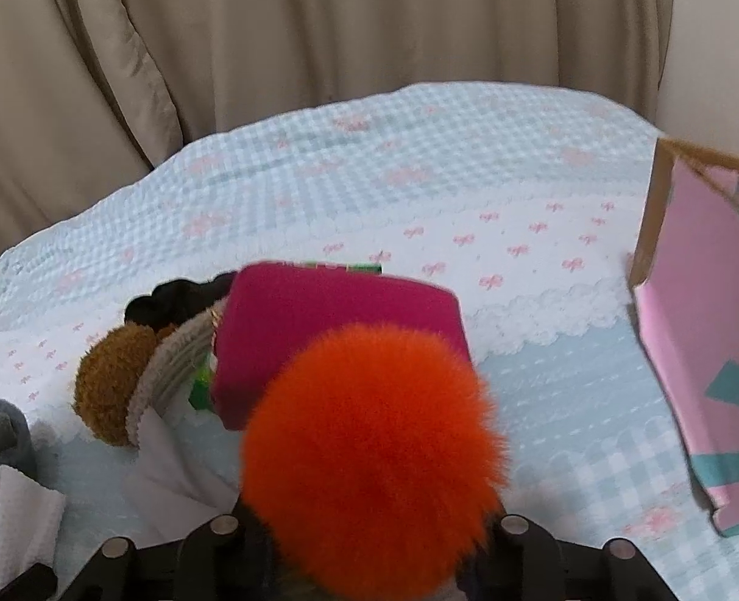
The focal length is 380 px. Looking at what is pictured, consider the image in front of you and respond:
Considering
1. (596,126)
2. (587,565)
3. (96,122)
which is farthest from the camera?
(96,122)

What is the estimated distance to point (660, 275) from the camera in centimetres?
15.3

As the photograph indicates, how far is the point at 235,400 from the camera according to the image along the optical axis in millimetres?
121

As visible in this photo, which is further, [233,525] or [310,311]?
[310,311]

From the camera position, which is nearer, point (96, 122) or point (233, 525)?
point (233, 525)

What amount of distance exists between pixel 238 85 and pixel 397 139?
343 mm

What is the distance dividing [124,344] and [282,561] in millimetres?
153

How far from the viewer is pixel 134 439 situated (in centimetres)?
15.4

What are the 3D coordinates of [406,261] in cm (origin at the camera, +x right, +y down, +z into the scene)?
(2.5, -2.7, 25.6)

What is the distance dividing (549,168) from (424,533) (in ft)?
1.243

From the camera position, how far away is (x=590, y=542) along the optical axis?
103 mm

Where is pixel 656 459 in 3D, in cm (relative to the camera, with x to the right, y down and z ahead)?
(13.2, 6.6, 12.1)

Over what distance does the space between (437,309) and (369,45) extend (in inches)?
25.21

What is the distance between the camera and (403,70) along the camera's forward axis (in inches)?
24.70

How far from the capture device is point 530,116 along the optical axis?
0.438m

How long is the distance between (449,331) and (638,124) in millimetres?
605

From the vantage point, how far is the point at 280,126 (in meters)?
0.466

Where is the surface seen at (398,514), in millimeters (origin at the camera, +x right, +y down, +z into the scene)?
(6, 43, 66)

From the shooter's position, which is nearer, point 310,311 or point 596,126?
point 310,311

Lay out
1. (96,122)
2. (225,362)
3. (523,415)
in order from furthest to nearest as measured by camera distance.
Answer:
(96,122) > (523,415) > (225,362)

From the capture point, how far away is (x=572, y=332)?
0.612 ft

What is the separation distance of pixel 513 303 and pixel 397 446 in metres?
0.162

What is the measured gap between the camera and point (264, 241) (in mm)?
309
